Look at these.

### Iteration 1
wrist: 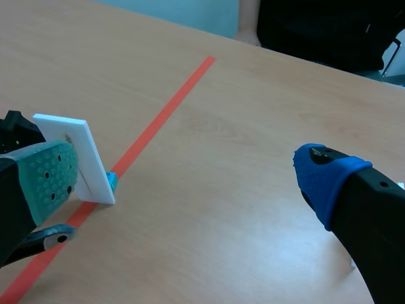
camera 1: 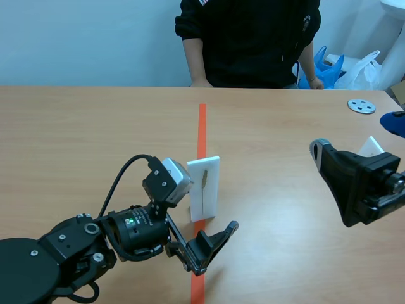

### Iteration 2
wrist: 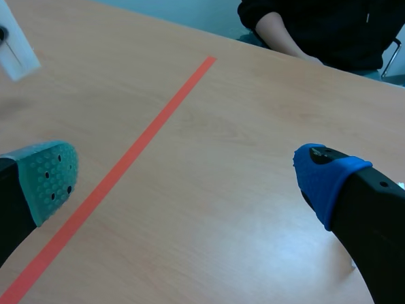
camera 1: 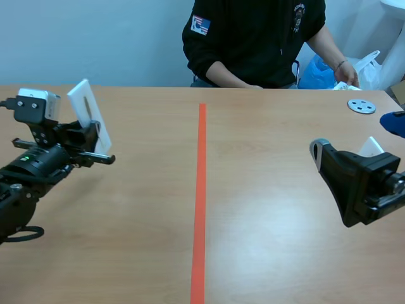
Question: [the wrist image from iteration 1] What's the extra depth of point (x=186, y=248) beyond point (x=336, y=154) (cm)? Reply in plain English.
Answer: 23.3 centimeters farther.

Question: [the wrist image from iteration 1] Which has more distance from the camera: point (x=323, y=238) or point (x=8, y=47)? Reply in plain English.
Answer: The more distant is point (x=8, y=47).

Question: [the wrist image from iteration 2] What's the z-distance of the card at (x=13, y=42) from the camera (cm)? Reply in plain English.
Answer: Depth: 35.8 centimeters.

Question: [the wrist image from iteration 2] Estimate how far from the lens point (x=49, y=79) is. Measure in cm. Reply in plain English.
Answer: It's about 51.0 centimeters away.

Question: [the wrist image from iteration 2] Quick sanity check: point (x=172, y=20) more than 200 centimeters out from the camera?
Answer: nope

